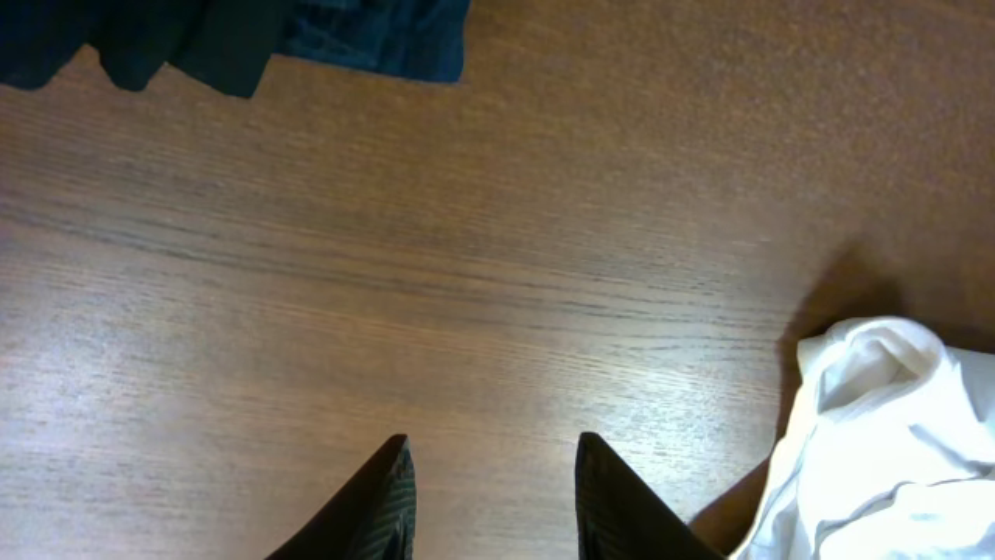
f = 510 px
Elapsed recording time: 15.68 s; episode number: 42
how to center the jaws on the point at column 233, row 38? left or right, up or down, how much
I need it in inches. Shift it 3.0 inches left and 2.8 inches up.
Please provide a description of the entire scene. A brown wooden surface with a light sheen fills most of the view. Dark blue and blackish fabric lies along the upper left edge, and crumpled white fabric rests at the lower right. Two dark gripper fingers extend into the frame from the bottom.
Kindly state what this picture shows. The picture shows two dark gripper fingers above a brown wooden surface, with dark fabric at the upper left and white fabric at the lower right.
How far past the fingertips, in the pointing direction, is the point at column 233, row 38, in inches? 3.5 inches in the pointing direction.
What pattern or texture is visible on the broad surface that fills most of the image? The surface displays a streaked wood grain.
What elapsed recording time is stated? 15.68 s
